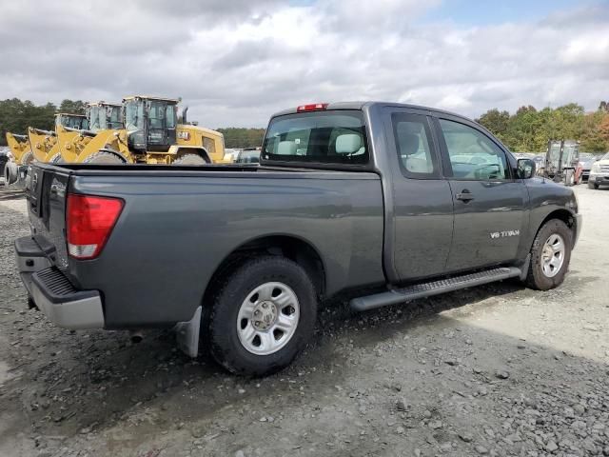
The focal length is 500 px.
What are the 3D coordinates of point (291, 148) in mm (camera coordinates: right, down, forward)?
(-125, -784, 4832)

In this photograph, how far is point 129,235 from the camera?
2.68 metres

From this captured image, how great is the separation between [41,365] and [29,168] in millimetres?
1454

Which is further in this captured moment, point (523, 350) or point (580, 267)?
point (580, 267)

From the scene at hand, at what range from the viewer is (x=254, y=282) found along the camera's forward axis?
3.19 m

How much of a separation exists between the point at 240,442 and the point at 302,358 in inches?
43.0

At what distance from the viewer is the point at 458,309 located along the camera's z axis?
4.84 m

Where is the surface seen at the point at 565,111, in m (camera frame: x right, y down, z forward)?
(33.19, -14.81, 62.97)

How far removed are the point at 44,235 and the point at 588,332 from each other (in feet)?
14.5

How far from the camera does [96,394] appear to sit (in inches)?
123

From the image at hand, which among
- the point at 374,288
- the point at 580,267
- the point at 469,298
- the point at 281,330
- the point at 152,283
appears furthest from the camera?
the point at 580,267

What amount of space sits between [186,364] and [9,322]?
1.85 metres

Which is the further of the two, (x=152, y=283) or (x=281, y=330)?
(x=281, y=330)

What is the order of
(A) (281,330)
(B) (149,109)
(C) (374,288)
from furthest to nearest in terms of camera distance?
(B) (149,109) > (C) (374,288) > (A) (281,330)

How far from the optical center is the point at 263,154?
17.3 ft

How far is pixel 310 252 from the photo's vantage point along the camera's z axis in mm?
3559

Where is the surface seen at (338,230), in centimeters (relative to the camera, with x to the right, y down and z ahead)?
(24, 2, 353)

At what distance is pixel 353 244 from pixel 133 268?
1.59 m

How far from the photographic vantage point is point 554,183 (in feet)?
18.1

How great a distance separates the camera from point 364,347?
3.91 meters

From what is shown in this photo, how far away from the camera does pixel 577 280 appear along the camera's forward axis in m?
5.98

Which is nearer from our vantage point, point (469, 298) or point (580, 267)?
point (469, 298)

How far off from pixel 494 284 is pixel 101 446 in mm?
4572
